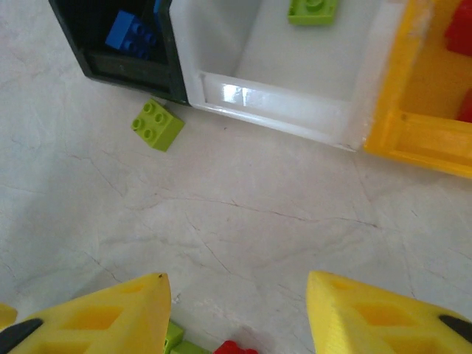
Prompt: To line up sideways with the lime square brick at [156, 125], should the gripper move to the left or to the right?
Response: Left

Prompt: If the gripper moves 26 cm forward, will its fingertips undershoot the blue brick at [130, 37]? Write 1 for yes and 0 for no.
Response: 0

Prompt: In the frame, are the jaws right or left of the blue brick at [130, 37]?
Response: Right

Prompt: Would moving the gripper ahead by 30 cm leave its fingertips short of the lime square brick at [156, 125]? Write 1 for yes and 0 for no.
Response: 0

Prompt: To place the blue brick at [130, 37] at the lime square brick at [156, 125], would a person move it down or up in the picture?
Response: Down

